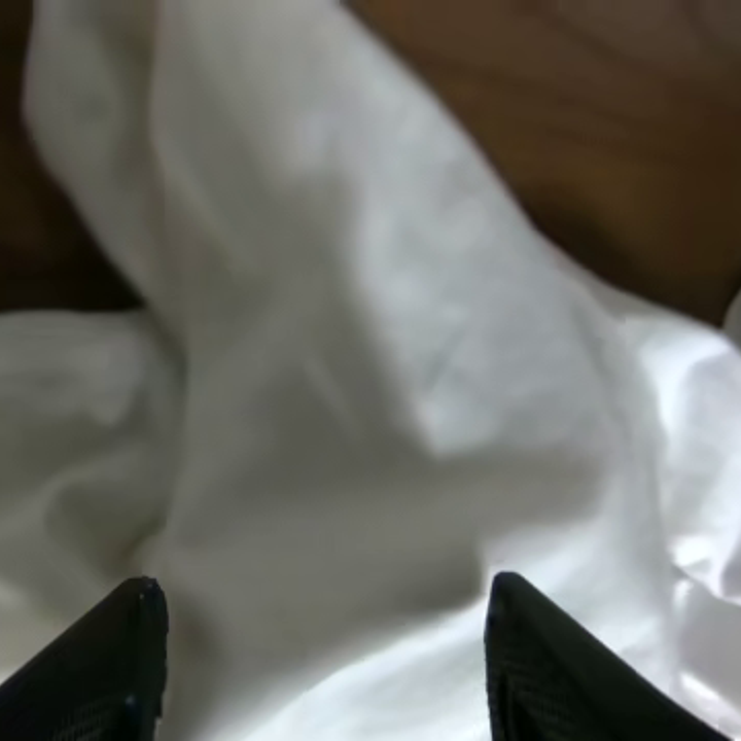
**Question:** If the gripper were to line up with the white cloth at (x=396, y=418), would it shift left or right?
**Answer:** Should be right.

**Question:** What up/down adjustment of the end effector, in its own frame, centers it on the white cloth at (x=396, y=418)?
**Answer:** It's 20 mm up in the gripper's frame.

